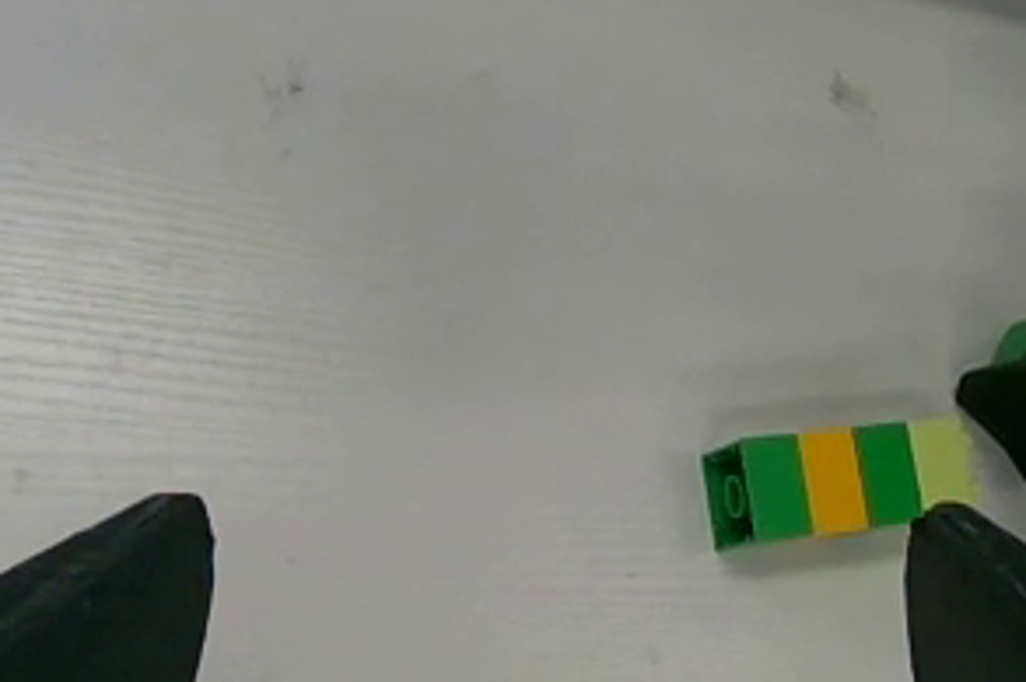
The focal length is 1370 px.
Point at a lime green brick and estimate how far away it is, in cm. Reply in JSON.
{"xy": [887, 463], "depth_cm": 42.3}
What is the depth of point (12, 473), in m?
0.370
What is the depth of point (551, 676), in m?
0.406
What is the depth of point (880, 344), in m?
0.468
